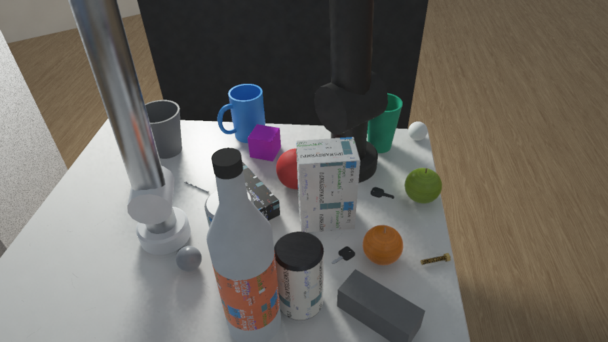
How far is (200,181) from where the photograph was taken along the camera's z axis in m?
0.862

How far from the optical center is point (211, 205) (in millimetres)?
655

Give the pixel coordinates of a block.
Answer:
[379, 308]

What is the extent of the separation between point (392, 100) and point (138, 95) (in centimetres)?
50.9

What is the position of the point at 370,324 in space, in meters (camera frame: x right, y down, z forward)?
(0.093, 0.214, 0.612)

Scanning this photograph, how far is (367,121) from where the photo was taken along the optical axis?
2.625ft

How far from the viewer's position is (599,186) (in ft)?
6.956

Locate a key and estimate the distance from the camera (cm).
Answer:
(380,193), 82.3 cm

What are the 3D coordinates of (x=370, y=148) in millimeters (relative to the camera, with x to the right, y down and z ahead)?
(131, -45, 874)

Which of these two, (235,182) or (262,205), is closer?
(235,182)

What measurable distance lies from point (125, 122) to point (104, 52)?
9.7 centimetres

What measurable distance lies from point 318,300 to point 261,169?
0.344m

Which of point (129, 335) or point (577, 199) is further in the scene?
point (577, 199)

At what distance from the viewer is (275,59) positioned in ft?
4.100

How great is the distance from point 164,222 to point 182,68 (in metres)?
0.720

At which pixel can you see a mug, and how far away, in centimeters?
(243,110), 90.0 centimeters

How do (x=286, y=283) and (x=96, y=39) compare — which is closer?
(x=96, y=39)

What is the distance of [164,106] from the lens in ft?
3.005

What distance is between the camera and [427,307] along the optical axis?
25.28 inches

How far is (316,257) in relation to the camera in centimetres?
56.2
